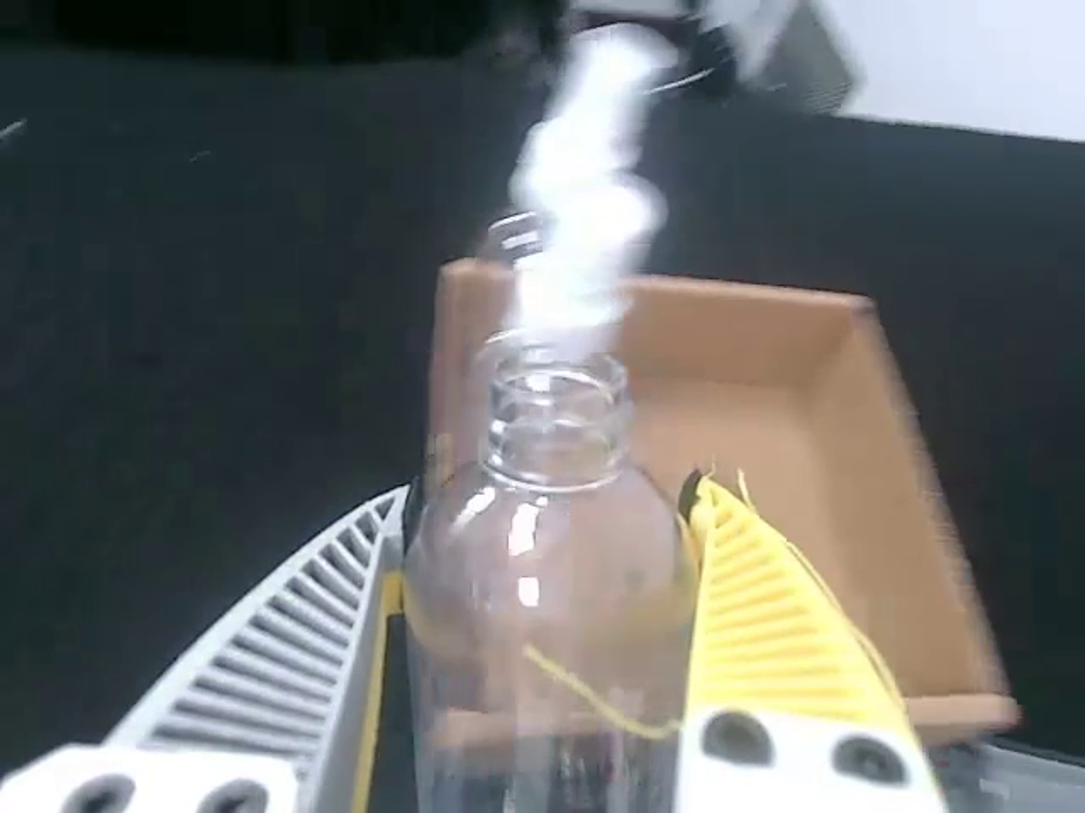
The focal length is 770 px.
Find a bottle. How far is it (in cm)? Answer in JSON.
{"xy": [551, 576], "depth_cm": 10.6}
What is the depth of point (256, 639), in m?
0.093
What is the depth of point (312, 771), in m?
0.077
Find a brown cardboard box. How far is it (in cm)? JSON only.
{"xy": [767, 381], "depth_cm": 32.2}
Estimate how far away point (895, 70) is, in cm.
103.8
